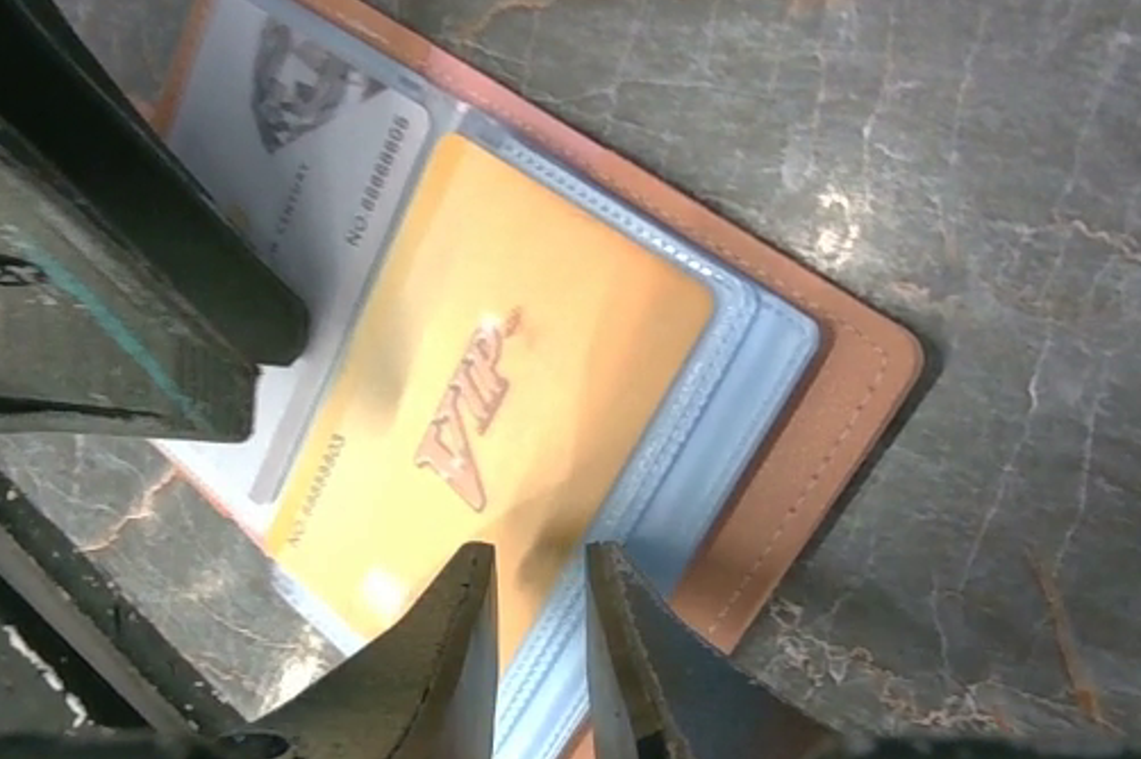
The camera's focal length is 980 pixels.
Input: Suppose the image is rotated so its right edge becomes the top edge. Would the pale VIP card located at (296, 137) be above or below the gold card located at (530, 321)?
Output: below
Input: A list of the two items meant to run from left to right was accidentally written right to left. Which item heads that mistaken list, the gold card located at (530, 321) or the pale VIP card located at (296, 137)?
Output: the gold card
